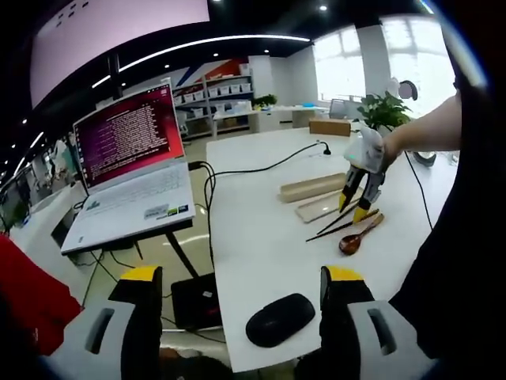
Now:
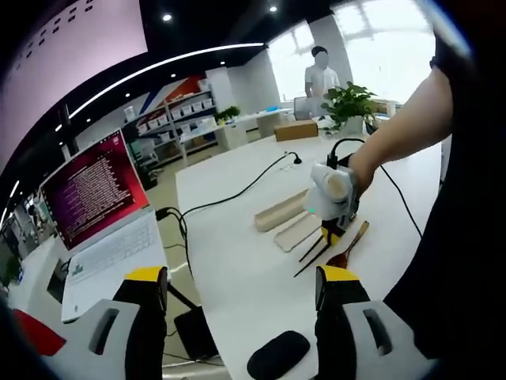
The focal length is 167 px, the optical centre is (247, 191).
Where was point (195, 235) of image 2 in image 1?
[221, 195]
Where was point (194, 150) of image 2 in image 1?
[224, 130]
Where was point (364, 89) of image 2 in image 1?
[400, 101]
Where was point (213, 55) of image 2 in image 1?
[259, 41]
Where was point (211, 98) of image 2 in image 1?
[250, 83]
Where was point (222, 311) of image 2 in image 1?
[233, 264]
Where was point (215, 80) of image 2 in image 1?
[256, 66]
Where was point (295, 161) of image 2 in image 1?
[324, 152]
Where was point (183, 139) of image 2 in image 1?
[217, 117]
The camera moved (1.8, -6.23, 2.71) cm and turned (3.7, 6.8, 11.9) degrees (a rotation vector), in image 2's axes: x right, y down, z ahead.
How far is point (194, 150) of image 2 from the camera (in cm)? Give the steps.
Match in image 1: (224, 130)
Lens distortion: small
Corrected for the turn = (224, 130) rotated by (-3.7, -6.8, -11.9) degrees = (193, 148)
Disparity in y = 148 − 150 = -2 px, too small to triangulate
Estimated depth ≈ 492.1 cm
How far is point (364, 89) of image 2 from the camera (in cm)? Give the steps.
Match in image 1: (400, 101)
Lens distortion: too large to triangulate
Estimated depth ≈ 76.1 cm
